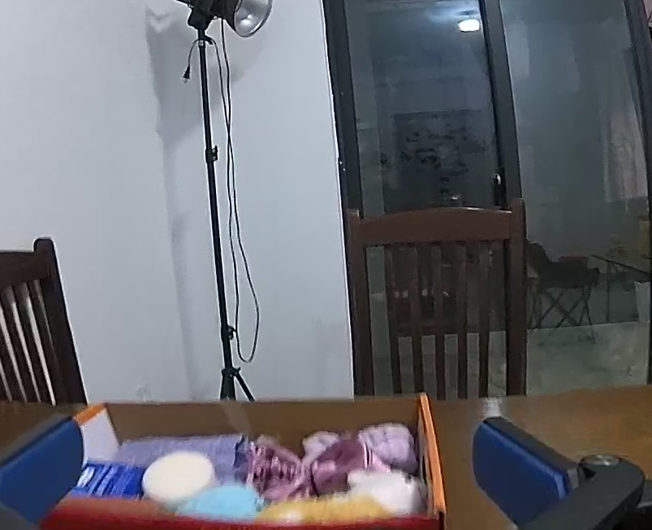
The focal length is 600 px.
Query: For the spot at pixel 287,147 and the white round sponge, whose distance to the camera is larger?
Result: The more distant is the spot at pixel 287,147.
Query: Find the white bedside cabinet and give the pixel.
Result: This photo doesn't show any white bedside cabinet.
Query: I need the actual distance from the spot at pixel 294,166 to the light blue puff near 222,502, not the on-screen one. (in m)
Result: It's about 1.68 meters.
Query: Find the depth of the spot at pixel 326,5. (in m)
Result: 1.97 meters, roughly.
